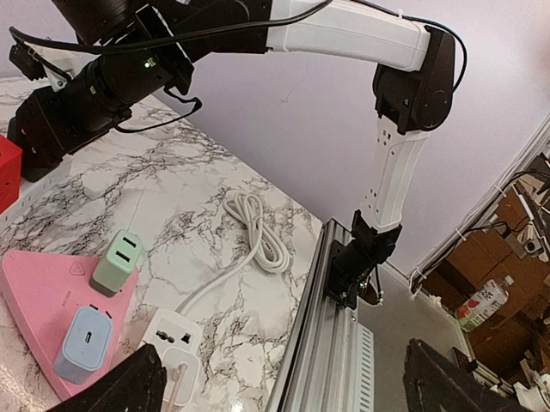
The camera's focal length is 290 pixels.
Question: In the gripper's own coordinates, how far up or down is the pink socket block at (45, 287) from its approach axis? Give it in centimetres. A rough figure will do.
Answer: down by 4 centimetres

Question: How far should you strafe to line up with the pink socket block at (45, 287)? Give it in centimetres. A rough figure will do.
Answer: left by 18 centimetres

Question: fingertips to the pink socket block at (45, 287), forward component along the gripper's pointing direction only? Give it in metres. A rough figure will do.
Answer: 0.07 metres

